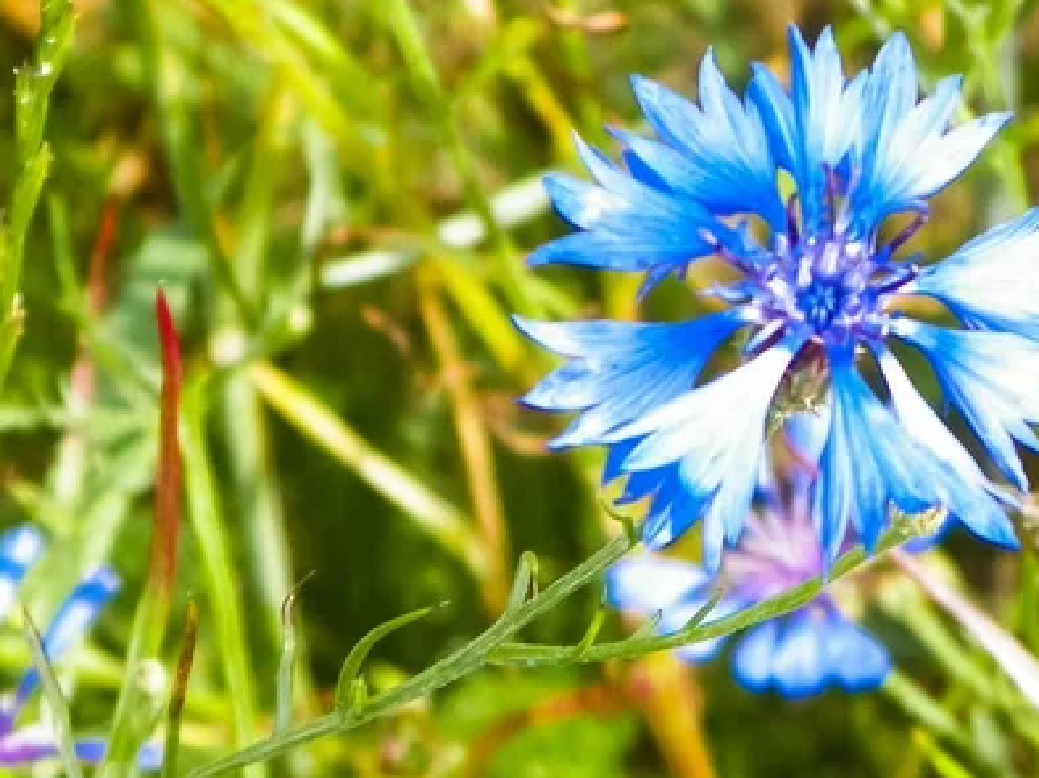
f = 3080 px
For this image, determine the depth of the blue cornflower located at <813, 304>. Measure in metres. 0.255 m
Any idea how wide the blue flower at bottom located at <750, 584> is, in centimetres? 3.1 cm
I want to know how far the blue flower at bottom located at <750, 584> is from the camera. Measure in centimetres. 35.1 cm
